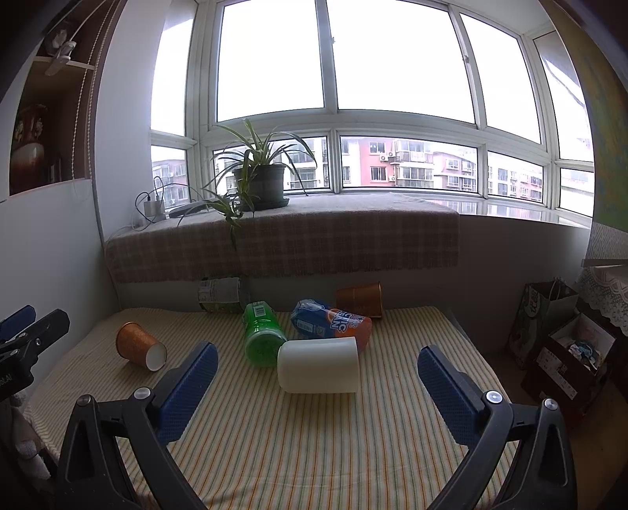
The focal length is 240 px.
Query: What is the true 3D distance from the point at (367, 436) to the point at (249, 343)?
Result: 0.200 m
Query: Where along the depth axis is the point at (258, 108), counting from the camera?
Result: 1.051 m
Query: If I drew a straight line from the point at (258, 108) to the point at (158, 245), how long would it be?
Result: 0.979 m
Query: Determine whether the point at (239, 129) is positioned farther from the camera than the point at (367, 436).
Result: yep
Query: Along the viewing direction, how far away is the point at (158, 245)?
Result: 0.503 m
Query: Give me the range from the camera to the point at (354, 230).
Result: 0.486 m
